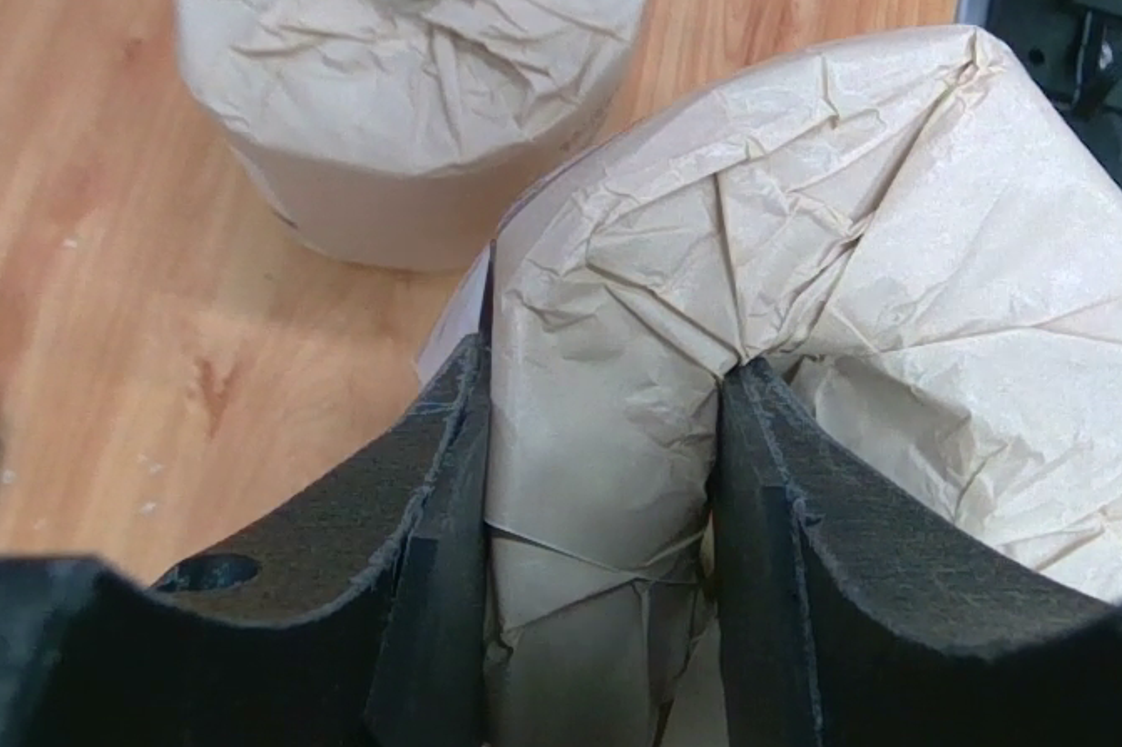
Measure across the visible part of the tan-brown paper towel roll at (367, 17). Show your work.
True span ≈ 9.9 cm
Edges: (178, 17), (641, 17)
Span in the image = 641 - 178 = 463 px
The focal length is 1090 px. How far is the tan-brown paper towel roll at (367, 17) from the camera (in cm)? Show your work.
Distance from the camera = focal length × true span / span in the image = 1090 × 9.9 / 463 = 23.3 cm
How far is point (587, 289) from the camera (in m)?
0.12
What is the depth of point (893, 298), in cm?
12.6
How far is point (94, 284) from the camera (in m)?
0.32
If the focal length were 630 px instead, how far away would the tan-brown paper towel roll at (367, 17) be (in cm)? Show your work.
Distance from the camera = focal length × true span / span in the image = 630 × 9.9 / 463 = 13.5 cm
